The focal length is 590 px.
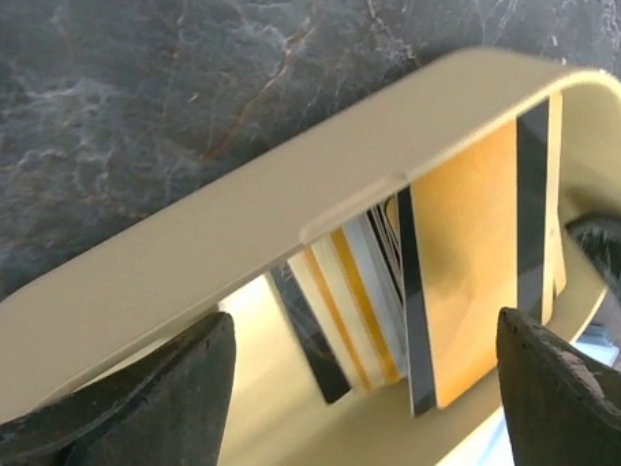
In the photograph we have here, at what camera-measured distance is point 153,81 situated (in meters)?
0.128

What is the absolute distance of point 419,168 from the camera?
12.1 cm

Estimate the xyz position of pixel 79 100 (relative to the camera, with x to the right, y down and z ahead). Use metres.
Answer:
(-0.045, -0.026, 0.122)

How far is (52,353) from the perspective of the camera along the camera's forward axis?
4.35 inches

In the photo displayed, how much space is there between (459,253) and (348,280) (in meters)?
0.031

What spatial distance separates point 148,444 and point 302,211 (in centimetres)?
5.2

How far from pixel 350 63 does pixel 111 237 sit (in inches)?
2.83

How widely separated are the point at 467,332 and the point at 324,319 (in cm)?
4.2

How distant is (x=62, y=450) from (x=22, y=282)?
67 millimetres

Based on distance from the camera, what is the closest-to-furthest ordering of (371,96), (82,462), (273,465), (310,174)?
(82,462)
(310,174)
(371,96)
(273,465)

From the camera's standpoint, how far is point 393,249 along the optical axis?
0.481 ft

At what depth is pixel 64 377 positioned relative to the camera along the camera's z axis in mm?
104

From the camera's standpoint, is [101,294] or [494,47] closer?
[101,294]

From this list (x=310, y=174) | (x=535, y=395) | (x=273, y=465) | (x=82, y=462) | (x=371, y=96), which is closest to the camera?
(x=82, y=462)

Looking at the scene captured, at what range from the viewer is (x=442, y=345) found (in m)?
0.164

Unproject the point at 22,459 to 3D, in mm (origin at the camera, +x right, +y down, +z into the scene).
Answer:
(-31, 24, 66)

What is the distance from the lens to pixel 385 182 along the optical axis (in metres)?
0.121

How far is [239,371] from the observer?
0.542 feet

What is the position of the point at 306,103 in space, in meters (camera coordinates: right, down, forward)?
(-0.001, -0.032, 0.150)

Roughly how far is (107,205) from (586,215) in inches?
5.51

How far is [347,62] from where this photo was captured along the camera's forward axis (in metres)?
0.152

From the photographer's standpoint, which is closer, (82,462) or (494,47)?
(82,462)

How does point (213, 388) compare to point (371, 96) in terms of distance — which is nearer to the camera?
point (213, 388)
